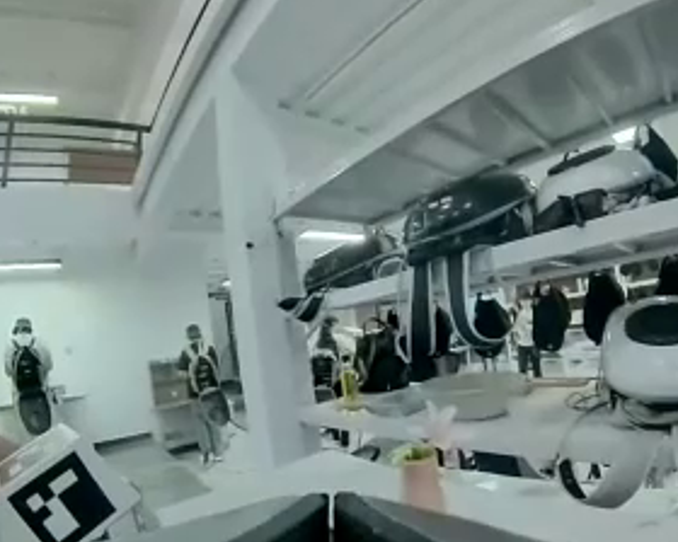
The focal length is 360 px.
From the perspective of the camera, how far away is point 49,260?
11.144 ft

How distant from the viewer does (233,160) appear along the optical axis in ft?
5.22

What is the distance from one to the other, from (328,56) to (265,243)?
3.934 ft

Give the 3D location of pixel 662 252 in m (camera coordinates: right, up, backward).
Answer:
(0.727, 0.064, -0.680)

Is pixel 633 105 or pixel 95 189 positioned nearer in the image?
pixel 633 105

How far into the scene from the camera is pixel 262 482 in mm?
600

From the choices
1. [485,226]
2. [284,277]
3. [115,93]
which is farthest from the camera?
[115,93]

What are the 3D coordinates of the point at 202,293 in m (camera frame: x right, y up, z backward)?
(-1.808, -0.278, -4.674)

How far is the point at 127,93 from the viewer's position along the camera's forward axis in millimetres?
4943

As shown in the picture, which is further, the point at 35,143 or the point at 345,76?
the point at 35,143

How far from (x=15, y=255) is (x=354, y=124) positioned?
361.9 cm

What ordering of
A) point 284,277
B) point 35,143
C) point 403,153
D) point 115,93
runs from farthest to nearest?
point 115,93 → point 35,143 → point 284,277 → point 403,153

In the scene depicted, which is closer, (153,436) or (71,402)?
(71,402)

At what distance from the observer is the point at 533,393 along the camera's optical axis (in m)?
0.90

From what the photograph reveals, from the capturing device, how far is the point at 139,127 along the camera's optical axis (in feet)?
11.96

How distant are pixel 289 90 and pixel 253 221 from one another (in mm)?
1148

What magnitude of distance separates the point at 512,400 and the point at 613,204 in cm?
55.8

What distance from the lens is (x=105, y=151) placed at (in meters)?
3.38

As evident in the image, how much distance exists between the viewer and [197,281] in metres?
4.66

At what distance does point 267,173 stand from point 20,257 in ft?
11.23

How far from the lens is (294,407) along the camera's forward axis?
143.5 cm

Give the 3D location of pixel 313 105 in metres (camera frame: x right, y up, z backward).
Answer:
(-0.167, 1.117, -2.402)

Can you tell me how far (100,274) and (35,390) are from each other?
1507 mm
